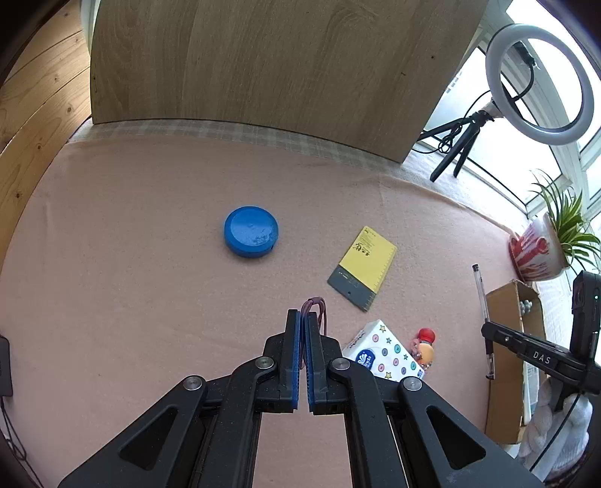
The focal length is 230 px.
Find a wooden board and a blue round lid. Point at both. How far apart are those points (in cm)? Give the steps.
Wooden board: at (347, 71), depth ~ 23.6 cm
Blue round lid: at (249, 229), depth ~ 20.1 cm
Offset across the image ~ 25.2 cm
Depth offset = 23.6 - 20.1 = 3.5 cm
Straight-line distance = sqrt(offset across the image**2 + depth offset**2) = sqrt(25.2**2 + 3.5**2) = 25.4 cm
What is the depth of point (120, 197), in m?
0.183
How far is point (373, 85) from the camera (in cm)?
25.3
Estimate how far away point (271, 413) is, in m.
0.148
